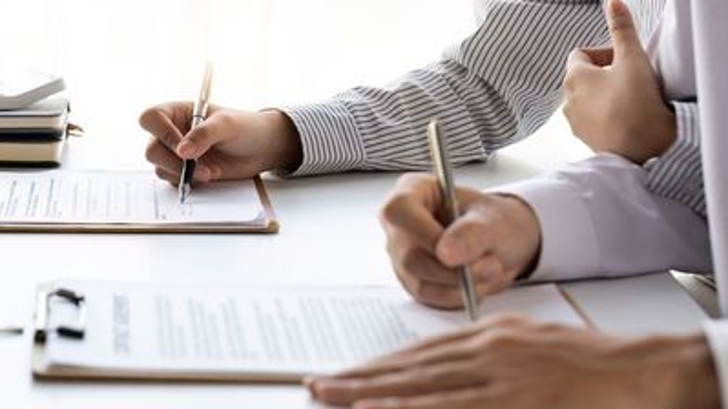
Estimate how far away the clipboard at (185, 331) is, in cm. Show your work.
Edges: (35, 329), (338, 334)
True span ≈ 21.5 cm
Apparent span = √((338 - 35)² + (334 - 329)²) = 303 px
Focal length ≈ 1570 px
Depth = focal length · true span / apparent span = 1570 · 21.5 / 303 = 111.4 cm
